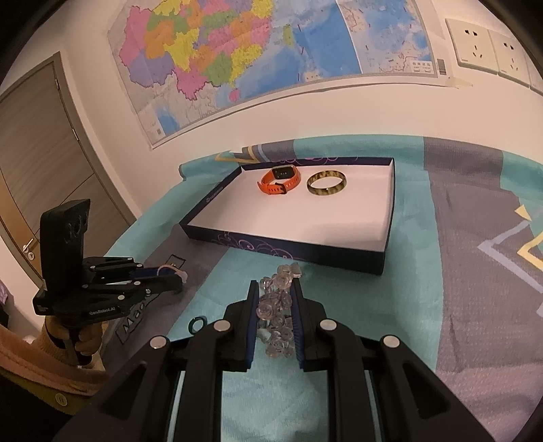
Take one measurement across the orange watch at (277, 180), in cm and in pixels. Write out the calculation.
Physical size ≈ 7.2 cm
Edge pixels: (262, 191), (297, 168)
Size in the image = √((297 − 262)² + (191 − 168)²) = 42 px
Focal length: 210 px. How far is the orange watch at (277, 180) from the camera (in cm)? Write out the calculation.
Depth = focal length × physical size ÷ size in the image = 210 × 7.2 ÷ 42 = 36.0 cm
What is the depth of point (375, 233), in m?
0.210
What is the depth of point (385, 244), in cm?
16.1
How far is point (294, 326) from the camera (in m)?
0.094
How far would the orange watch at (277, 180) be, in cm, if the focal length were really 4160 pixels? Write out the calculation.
Depth = focal length × physical size ÷ size in the image = 4160 × 7.2 ÷ 42 = 713.1 cm
